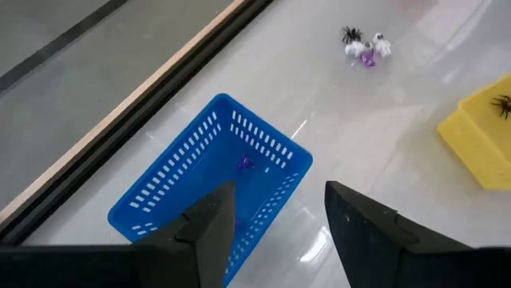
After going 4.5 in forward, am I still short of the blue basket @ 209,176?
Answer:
Yes
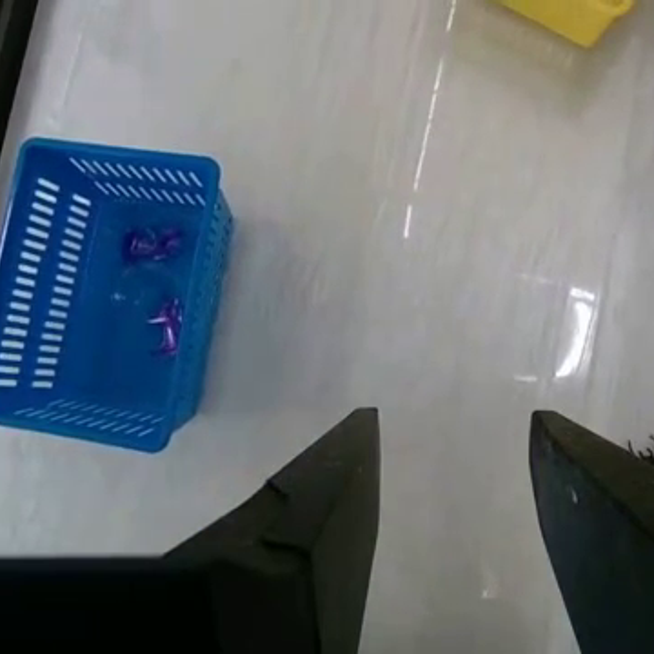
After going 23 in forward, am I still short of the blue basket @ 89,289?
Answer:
No
